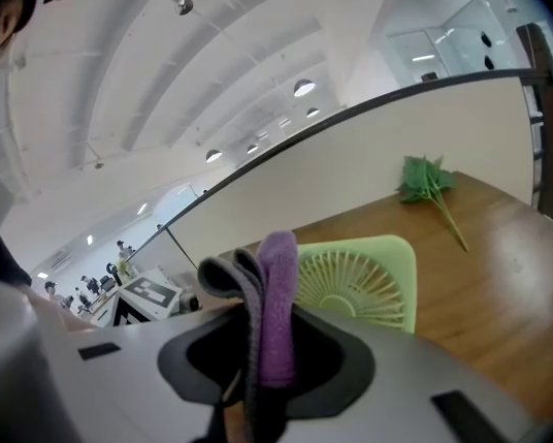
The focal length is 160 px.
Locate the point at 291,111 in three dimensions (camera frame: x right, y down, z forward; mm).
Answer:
(492, -3543, 4389)

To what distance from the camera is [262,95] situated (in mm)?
3632

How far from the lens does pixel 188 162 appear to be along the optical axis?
4023 millimetres

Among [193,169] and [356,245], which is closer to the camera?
[356,245]

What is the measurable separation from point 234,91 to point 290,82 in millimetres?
1522

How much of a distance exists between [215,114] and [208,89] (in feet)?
2.58

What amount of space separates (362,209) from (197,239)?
2.390 feet

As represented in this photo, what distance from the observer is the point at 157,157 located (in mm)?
3298

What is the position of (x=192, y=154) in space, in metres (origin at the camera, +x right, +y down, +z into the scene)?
(-2.524, -2.043, 4.140)

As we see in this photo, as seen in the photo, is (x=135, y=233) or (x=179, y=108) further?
(x=135, y=233)

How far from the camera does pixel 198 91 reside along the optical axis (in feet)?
8.83

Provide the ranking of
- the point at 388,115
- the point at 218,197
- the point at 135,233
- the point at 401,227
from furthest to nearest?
the point at 135,233 → the point at 218,197 → the point at 388,115 → the point at 401,227

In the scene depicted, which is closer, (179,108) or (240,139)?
(179,108)

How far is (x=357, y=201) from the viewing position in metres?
0.45

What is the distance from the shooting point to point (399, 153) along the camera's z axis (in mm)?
353

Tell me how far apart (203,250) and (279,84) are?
478.9 centimetres

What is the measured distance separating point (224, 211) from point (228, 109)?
14.469 feet

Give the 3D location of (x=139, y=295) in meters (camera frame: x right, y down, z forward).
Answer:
(-0.148, 0.080, 0.124)

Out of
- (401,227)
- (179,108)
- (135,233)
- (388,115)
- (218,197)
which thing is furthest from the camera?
(135,233)

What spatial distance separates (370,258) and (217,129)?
5.19m

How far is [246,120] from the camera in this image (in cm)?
417.3

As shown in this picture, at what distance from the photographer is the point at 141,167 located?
2972mm

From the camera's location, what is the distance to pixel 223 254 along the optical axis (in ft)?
2.27
